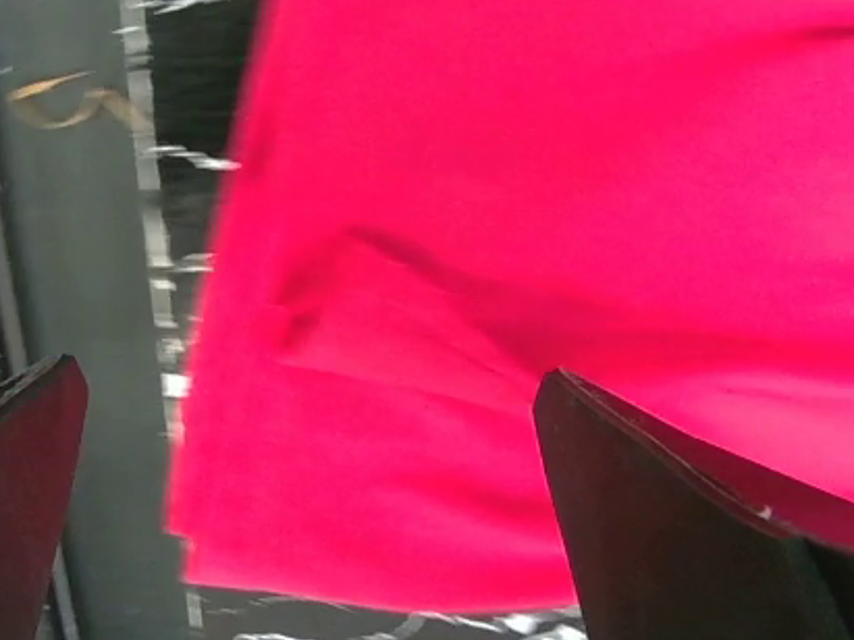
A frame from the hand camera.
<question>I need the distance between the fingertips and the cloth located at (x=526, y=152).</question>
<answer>The gap is 3.1 inches.</answer>
